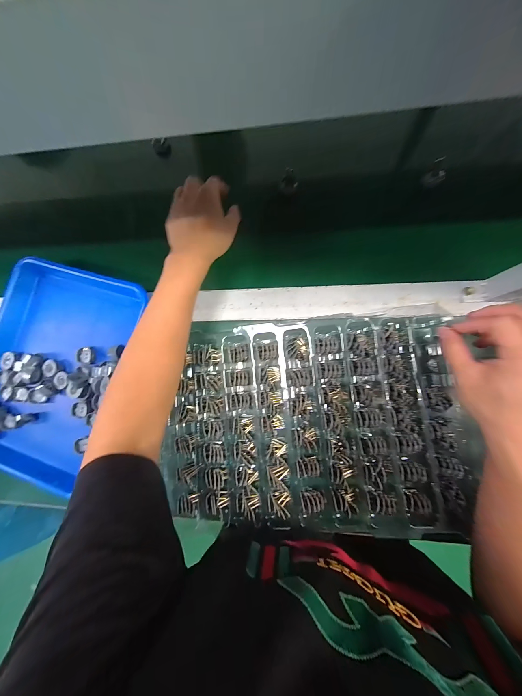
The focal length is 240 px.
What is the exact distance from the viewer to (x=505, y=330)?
0.735 feet

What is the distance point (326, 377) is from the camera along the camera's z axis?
32.8 centimetres

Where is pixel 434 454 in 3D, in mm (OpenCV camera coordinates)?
(218, 134, 303)

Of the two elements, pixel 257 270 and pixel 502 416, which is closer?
pixel 502 416

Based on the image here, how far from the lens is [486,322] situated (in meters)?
0.237

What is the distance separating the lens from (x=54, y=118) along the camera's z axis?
0.806 m

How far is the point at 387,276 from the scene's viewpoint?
45.6 cm

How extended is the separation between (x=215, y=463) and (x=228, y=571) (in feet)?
0.401

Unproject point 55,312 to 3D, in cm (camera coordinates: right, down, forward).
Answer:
(-35.6, -6.2, 41.7)

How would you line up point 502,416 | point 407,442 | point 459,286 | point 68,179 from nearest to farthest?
point 502,416, point 407,442, point 459,286, point 68,179

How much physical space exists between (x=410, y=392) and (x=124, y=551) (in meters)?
0.345

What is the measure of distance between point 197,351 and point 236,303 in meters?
0.096

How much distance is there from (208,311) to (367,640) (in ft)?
1.249

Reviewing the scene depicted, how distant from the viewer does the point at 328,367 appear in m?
0.327

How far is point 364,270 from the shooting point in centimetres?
49.1

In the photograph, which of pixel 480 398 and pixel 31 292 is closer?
pixel 480 398

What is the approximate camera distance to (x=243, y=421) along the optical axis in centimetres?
34.1

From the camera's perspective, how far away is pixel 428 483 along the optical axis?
0.294m

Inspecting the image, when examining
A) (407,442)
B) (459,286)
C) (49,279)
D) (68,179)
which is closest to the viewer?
(407,442)

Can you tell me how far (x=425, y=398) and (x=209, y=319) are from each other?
12.58 inches

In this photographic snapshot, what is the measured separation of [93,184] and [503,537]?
5.345ft

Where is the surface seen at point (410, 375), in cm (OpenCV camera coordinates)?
(19.5, 3.6, 31.5)

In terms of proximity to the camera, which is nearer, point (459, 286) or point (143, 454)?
point (143, 454)
